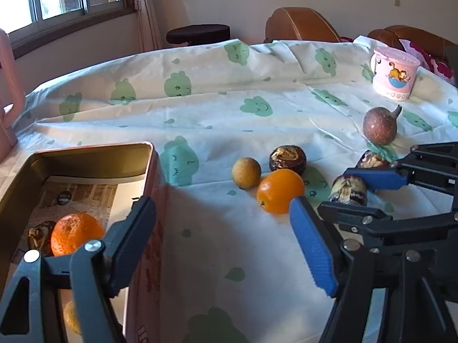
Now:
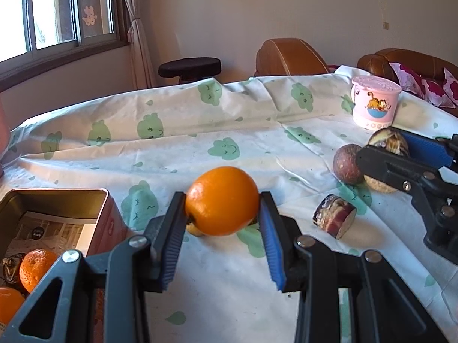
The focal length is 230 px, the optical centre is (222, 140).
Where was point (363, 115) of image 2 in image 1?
[384, 84]
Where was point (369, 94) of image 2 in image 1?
[391, 64]
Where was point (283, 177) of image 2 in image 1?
[318, 134]
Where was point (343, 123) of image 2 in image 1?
[364, 89]
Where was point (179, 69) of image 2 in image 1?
[187, 35]
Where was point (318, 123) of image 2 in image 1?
[341, 87]
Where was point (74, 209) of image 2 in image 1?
[106, 168]
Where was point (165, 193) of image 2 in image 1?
[205, 147]
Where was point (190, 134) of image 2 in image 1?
[219, 92]
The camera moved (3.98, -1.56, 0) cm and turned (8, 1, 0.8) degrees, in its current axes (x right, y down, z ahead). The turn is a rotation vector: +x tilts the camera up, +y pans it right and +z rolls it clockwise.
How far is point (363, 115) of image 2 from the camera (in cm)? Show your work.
Same point in image 1: (384, 84)
Lens distortion: too large to triangulate
Depth ~ 36.5 cm
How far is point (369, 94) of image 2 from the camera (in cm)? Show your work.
Same point in image 1: (391, 64)
Lens distortion: too large to triangulate
Depth ~ 33.7 cm
